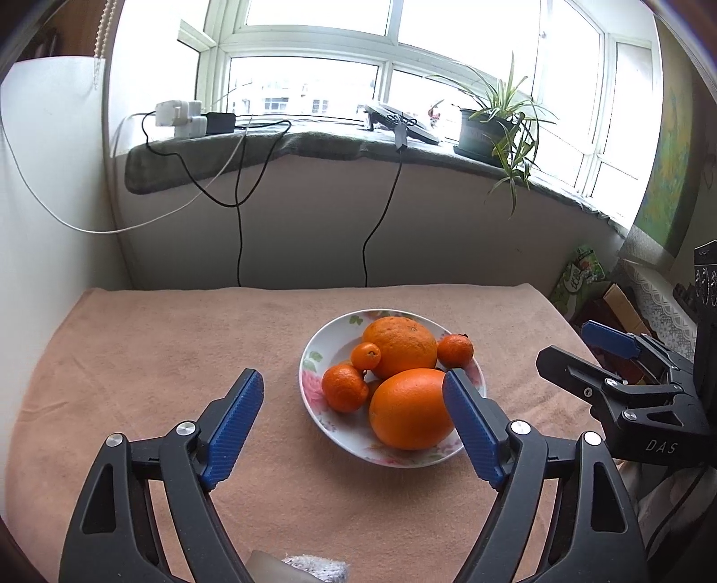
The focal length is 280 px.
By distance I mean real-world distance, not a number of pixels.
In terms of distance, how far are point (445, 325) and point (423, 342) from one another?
0.427ft

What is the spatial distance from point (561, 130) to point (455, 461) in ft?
6.364

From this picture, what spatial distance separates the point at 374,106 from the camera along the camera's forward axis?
0.629 meters

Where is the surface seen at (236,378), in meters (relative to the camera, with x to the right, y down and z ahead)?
(-0.116, 0.079, 0.249)

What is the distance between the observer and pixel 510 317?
386mm

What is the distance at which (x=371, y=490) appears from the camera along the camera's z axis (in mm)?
179

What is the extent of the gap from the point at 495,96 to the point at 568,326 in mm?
544

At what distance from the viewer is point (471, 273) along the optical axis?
61.8 cm

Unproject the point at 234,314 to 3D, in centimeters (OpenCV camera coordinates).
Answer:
(-14.5, 2.0, 31.6)

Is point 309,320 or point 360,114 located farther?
point 360,114

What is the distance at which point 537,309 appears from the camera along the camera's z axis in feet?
1.361

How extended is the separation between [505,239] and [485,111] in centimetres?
30.3

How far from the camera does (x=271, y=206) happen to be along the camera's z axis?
0.423 m

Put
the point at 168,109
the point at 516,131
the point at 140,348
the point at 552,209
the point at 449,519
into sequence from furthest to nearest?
the point at 552,209
the point at 516,131
the point at 168,109
the point at 140,348
the point at 449,519

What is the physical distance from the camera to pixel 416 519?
159 millimetres

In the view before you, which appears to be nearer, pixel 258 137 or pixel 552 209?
pixel 258 137

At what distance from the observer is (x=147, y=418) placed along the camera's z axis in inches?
7.44

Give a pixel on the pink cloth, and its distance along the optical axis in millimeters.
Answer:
(179, 350), 259 millimeters
